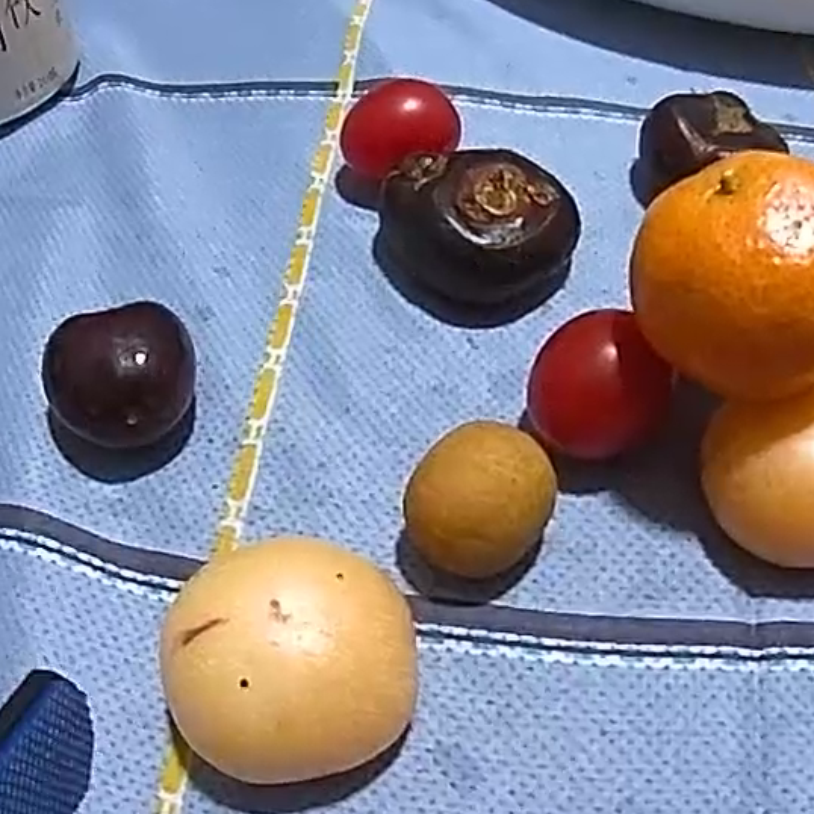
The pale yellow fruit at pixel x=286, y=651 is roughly 4.1 centimetres across.
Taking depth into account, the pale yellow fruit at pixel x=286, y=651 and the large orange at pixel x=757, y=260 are 9.7 centimetres apart.
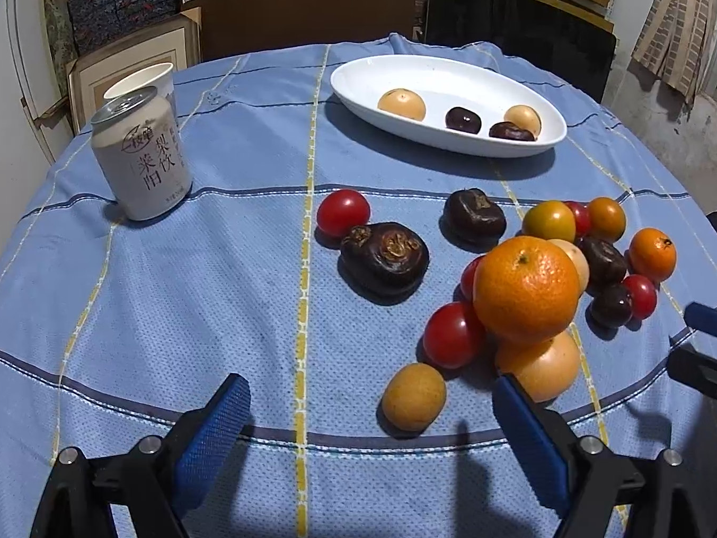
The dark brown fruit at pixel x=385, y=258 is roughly 4.6 centimetres across.
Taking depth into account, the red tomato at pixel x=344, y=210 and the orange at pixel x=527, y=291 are 11.0 centimetres apart.
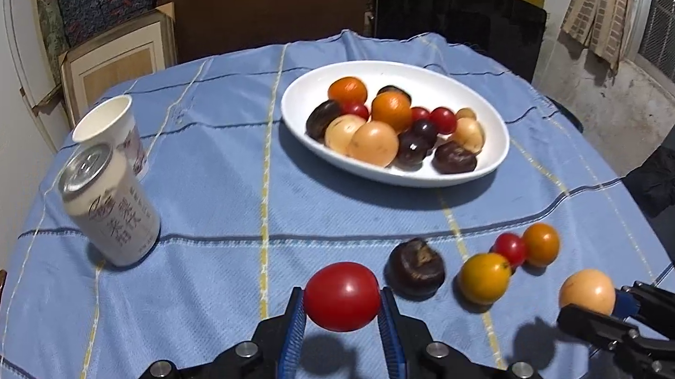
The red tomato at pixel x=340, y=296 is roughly 3.1 centimetres across.
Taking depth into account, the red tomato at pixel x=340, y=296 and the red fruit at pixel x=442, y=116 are 23.3 centimetres apart.
